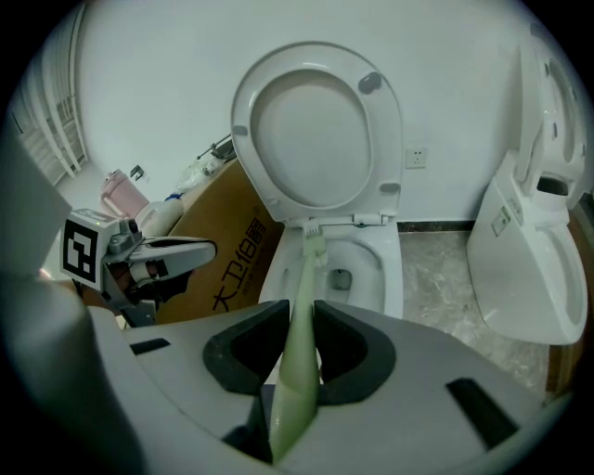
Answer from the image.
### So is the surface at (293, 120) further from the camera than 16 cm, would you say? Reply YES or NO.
YES

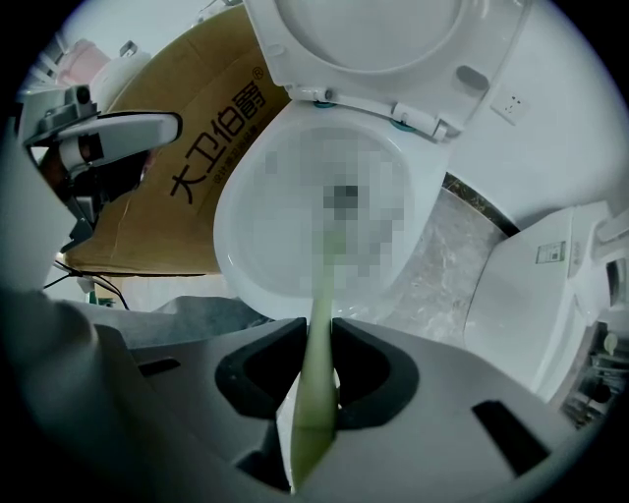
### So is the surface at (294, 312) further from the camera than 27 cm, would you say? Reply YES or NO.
NO

